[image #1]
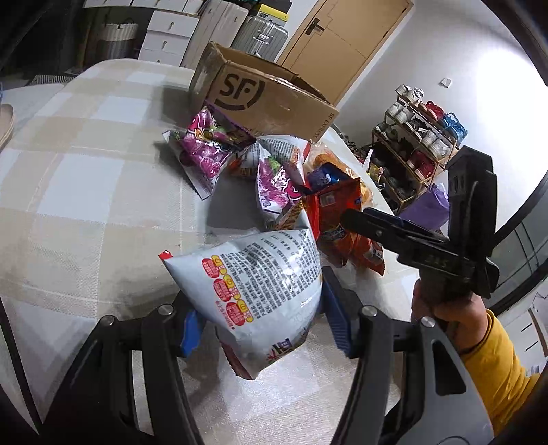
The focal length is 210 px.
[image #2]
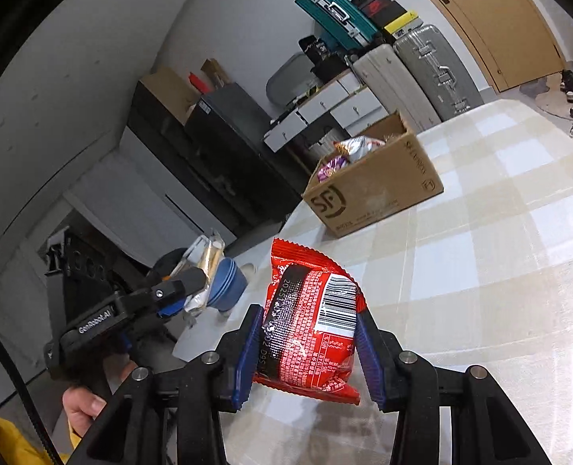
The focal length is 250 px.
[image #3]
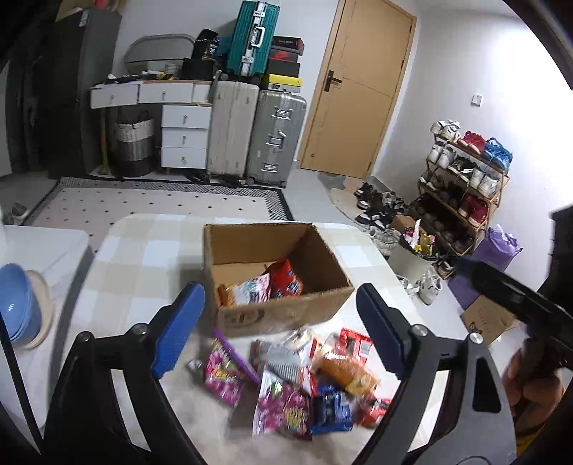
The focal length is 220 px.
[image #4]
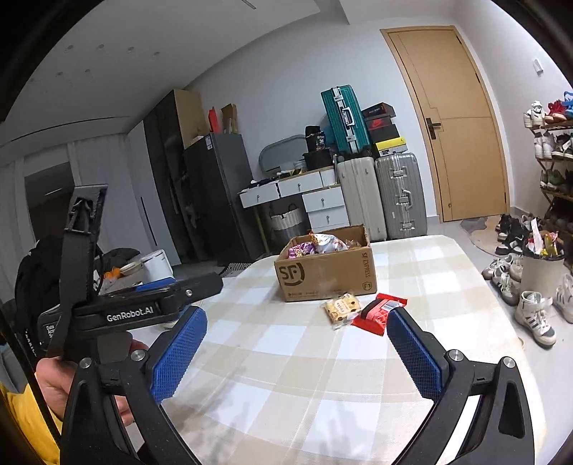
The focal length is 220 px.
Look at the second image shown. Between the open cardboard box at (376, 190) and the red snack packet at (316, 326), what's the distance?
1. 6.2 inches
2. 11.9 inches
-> 2
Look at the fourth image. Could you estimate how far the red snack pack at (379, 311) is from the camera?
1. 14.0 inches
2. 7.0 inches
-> 1
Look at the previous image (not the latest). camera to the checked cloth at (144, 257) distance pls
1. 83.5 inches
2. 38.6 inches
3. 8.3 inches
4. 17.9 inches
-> 4
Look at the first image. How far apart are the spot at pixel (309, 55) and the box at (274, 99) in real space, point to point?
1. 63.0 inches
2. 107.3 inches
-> 2
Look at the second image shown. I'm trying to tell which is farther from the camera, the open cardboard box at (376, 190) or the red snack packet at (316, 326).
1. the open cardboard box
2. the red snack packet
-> 1
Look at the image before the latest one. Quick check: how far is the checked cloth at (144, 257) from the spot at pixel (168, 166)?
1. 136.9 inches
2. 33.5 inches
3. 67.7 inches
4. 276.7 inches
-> 3
